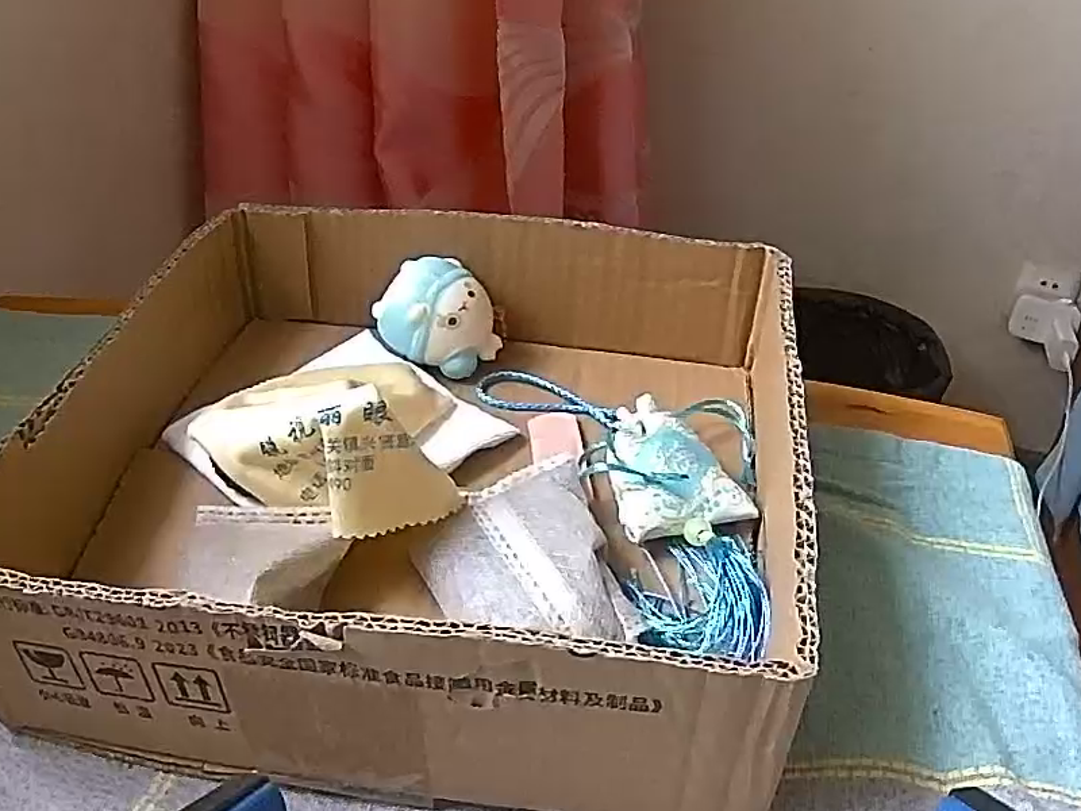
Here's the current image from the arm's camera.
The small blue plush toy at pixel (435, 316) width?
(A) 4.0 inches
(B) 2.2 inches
(B)
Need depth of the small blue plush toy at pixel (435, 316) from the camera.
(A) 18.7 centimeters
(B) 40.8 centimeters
(B)
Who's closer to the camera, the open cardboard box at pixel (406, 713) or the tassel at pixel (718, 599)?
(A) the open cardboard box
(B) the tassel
(A)
